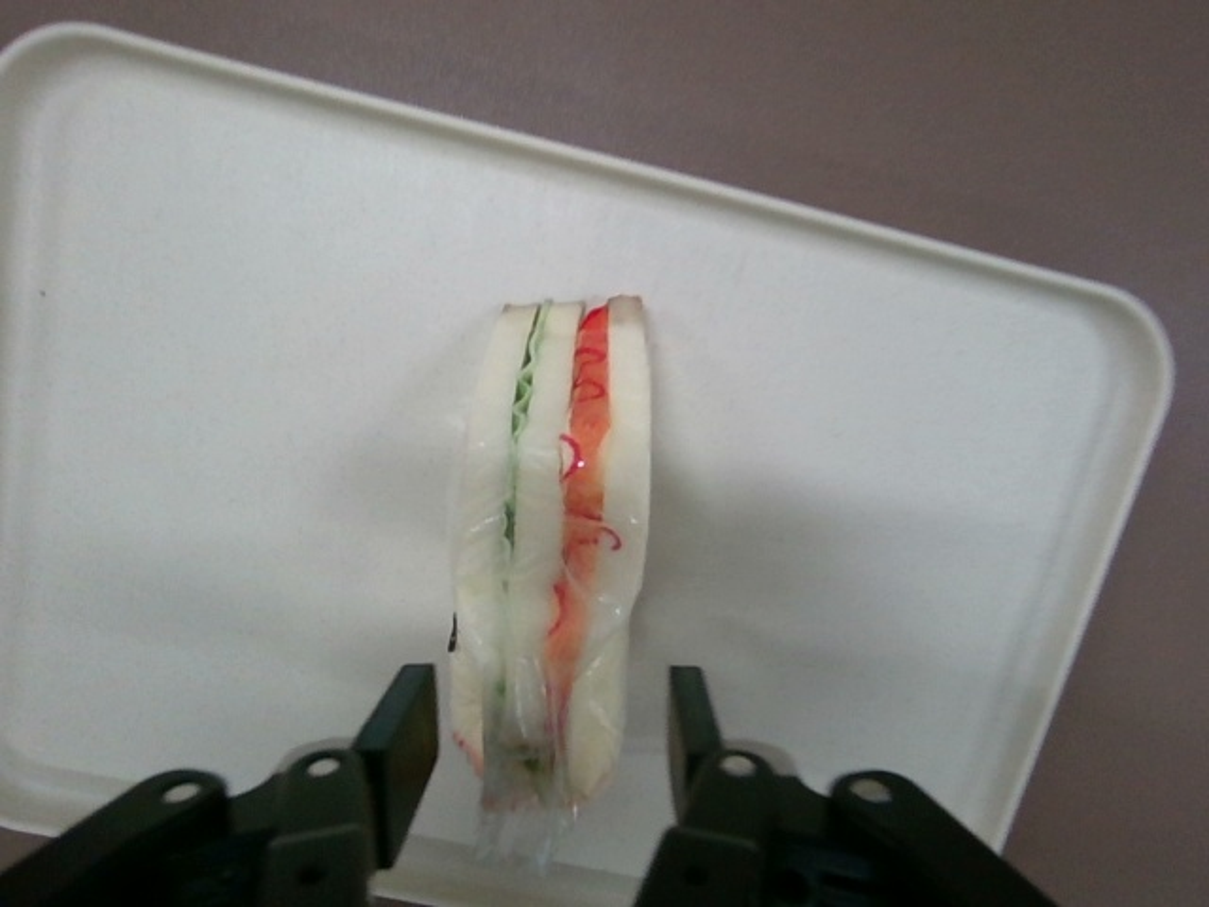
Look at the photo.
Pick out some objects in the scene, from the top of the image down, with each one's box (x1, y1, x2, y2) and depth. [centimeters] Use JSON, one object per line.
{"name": "white tray", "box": [0, 26, 1171, 905], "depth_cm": 23.6}
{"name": "wrapped sandwich", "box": [450, 297, 650, 862], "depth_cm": 18.2}

